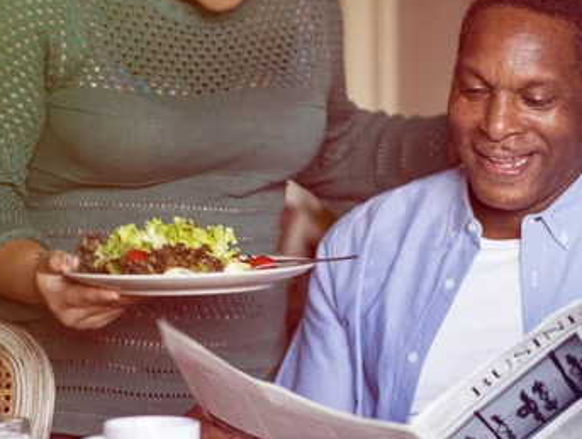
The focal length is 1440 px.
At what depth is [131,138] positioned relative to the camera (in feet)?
6.86

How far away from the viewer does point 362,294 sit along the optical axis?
205cm

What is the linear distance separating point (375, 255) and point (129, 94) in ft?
1.42

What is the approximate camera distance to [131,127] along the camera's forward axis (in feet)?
6.86

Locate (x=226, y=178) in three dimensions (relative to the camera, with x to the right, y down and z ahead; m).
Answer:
(-0.10, -0.06, 2.20)

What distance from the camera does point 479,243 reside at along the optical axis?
197 centimetres

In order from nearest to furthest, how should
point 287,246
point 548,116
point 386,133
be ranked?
point 548,116 < point 386,133 < point 287,246

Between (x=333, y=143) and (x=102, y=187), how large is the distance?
0.48m

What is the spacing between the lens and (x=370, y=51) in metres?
3.59

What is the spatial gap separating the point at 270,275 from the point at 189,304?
0.45 metres

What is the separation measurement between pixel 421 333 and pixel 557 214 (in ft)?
0.79

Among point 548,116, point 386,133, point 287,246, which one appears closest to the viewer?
point 548,116

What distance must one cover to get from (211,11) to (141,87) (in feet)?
0.54

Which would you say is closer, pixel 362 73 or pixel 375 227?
pixel 375 227

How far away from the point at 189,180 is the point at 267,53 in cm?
24

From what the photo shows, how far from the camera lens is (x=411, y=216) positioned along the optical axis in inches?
82.5

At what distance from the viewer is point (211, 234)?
1989 mm

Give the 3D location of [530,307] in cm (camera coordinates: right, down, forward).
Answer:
(31, 12, 188)

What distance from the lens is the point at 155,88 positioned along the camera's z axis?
2.15 m

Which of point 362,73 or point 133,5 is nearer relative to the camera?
point 133,5

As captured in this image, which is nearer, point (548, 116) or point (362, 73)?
point (548, 116)

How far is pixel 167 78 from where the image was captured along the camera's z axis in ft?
7.11

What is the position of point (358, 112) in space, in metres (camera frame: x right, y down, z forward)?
(0.12, -0.19, 2.51)
